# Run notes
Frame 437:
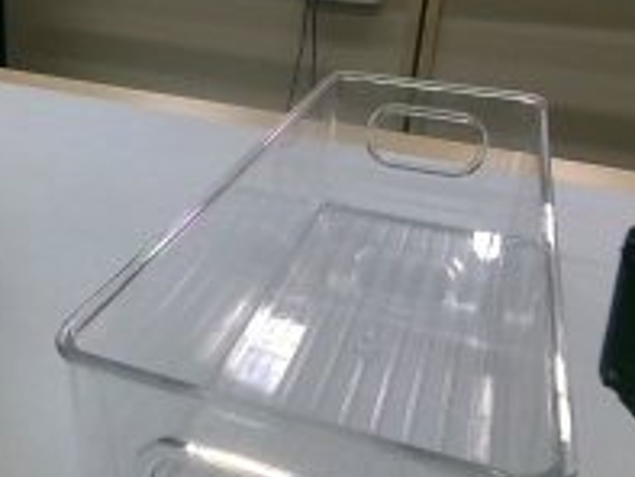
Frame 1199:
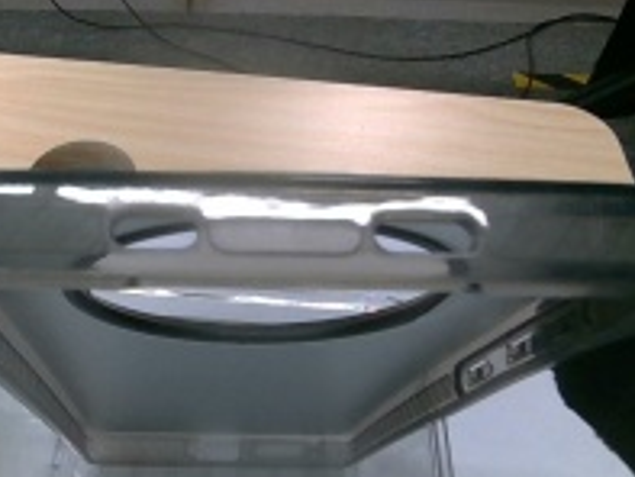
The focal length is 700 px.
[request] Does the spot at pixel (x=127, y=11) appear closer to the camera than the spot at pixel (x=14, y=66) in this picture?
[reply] No.
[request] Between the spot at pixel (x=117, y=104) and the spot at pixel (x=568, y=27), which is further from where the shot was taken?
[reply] The farther one is the spot at pixel (x=568, y=27).
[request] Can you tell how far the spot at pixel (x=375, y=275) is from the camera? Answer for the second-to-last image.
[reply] Somewhere near 32.4 cm.
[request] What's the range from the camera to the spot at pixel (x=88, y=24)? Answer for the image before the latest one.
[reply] Its depth is about 167.1 cm.
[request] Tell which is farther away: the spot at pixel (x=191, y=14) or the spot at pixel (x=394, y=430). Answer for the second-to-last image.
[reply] The spot at pixel (x=191, y=14) is the farther one.
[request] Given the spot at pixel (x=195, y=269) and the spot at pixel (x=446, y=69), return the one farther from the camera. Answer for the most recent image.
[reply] The spot at pixel (x=446, y=69).
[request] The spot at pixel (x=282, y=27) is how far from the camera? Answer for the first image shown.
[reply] The camera is 156.5 cm from the spot at pixel (x=282, y=27).
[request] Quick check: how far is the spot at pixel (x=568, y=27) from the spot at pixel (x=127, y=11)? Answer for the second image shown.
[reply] Estimated: 96.7 cm.
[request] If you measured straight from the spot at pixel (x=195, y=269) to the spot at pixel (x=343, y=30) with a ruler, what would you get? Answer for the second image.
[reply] Close to 153.0 cm.
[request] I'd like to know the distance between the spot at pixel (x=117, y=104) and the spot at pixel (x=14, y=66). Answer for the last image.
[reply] The distance is about 6.5 cm.
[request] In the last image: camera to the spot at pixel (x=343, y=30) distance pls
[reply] About 152.3 cm from the camera.
